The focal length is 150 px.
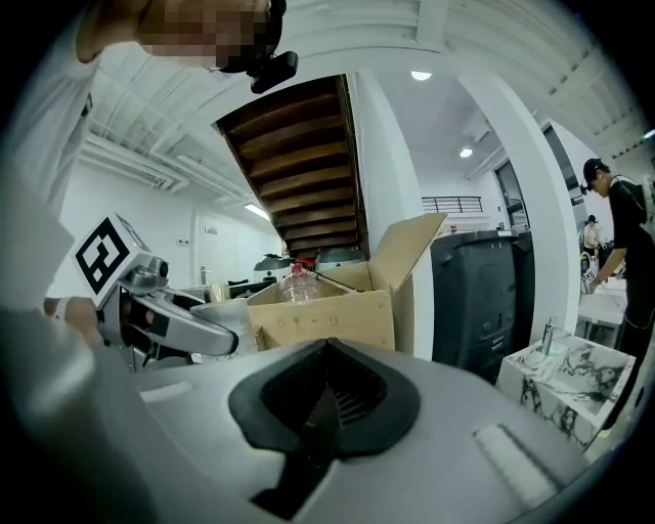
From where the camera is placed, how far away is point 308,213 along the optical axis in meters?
2.169

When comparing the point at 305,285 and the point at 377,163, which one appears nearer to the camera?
the point at 305,285

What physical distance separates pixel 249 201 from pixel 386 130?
2.744m

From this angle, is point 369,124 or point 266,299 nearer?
point 266,299

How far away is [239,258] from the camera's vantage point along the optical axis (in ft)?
10.353

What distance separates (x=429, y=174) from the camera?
4.877m

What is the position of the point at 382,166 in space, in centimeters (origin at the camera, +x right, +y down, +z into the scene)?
(34.7, -60.1, 85.9)

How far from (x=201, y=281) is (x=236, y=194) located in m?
1.609

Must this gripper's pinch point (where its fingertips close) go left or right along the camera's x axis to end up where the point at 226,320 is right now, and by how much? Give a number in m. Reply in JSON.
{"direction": "left", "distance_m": 0.094}

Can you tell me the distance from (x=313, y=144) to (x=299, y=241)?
155.3 centimetres

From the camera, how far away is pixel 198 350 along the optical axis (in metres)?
0.096

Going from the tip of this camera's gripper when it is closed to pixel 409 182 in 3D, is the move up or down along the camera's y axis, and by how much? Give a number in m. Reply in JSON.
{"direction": "up", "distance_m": 0.420}

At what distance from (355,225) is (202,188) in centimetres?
278.0

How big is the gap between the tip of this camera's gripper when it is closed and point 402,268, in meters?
0.390

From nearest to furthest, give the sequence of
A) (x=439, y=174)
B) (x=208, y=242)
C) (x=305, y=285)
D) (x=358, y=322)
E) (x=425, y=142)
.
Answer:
(x=358, y=322) → (x=305, y=285) → (x=208, y=242) → (x=425, y=142) → (x=439, y=174)

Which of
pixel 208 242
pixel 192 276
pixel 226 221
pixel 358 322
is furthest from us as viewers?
pixel 226 221

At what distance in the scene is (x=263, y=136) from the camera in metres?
1.317

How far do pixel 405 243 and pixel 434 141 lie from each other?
5511 mm

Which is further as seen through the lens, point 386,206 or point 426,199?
point 426,199

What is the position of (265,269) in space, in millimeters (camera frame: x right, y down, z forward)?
(-657, 90, 1579)

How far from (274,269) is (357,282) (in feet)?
3.166

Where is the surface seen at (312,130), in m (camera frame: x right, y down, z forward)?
(-0.141, -1.263, 1.227)

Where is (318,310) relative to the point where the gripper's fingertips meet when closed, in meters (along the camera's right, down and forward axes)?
(-0.018, 0.093, 0.338)

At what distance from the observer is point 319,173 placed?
65.09 inches

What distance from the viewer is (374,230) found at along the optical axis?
1737 millimetres

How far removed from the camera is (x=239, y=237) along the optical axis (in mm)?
3189

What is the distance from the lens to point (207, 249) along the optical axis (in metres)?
2.339
